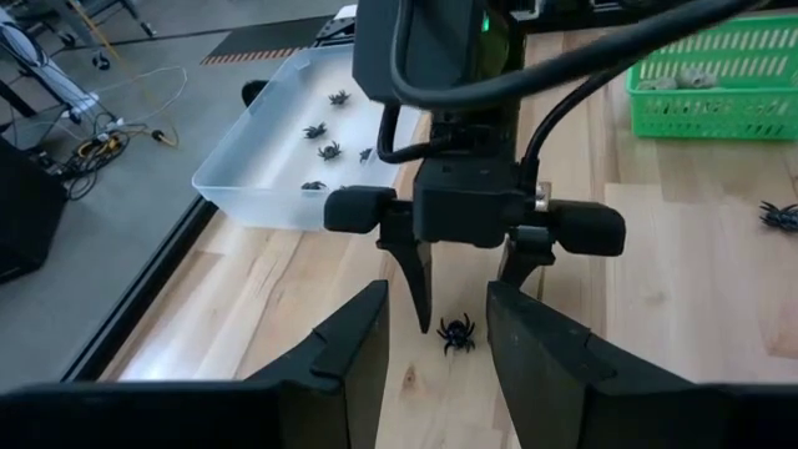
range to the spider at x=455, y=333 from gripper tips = 7.7 inches
